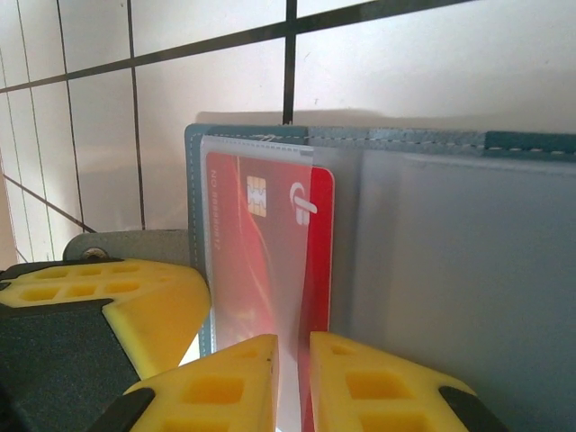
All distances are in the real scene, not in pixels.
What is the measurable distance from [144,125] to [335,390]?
145 mm

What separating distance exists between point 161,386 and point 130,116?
0.470 ft

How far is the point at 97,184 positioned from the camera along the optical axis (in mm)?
219

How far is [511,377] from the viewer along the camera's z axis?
66mm

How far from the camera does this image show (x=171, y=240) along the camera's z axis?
0.147m

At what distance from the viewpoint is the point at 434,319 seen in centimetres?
7.4

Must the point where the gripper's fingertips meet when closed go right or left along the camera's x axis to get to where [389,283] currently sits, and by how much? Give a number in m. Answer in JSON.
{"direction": "right", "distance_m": 0.020}

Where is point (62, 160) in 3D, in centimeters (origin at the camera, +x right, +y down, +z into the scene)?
(-16.8, -4.4, 26.3)

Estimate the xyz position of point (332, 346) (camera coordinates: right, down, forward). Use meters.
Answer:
(0.010, 0.029, 0.081)

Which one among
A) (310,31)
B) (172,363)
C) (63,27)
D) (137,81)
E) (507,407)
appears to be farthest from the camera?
(63,27)

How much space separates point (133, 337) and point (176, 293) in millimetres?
20

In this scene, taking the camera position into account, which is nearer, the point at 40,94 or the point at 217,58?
the point at 217,58

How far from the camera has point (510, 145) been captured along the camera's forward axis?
62 mm

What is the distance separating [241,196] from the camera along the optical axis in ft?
0.349

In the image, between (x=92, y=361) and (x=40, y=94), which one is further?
(x=40, y=94)

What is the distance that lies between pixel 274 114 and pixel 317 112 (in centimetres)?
1.6

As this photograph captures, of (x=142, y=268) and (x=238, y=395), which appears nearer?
(x=238, y=395)

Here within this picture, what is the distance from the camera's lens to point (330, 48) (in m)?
0.088

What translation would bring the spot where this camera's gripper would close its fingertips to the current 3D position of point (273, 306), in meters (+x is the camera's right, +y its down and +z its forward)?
(-0.006, -0.009, 0.011)

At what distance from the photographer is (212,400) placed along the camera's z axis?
0.073 metres

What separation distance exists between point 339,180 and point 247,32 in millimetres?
59

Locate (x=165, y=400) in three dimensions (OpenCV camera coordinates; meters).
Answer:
(-0.021, 0.031, 0.061)

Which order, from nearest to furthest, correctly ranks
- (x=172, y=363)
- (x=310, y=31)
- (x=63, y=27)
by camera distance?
(x=310, y=31) < (x=172, y=363) < (x=63, y=27)

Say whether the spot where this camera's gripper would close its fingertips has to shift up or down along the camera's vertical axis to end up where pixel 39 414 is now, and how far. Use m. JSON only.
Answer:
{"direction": "down", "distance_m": 0.020}

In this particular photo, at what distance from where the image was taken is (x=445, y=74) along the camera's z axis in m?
0.070

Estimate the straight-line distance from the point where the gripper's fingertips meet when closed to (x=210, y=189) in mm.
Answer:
59

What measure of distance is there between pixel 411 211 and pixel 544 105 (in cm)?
2.8
